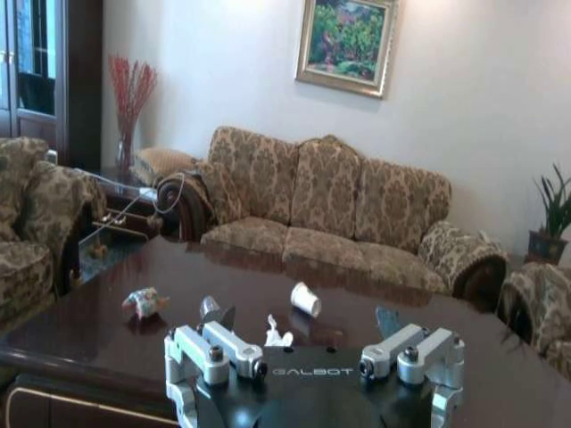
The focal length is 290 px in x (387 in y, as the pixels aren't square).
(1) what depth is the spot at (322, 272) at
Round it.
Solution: roughly 1.5 m
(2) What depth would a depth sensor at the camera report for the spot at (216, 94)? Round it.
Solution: roughly 2.7 m
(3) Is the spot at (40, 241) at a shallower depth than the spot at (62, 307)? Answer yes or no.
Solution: no
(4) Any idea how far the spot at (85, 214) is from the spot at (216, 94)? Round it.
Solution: roughly 1.6 m
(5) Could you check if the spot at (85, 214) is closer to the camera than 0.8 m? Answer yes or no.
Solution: no
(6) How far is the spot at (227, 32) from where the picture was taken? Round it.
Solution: roughly 2.6 m
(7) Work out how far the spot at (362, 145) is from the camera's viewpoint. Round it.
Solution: roughly 2.7 m
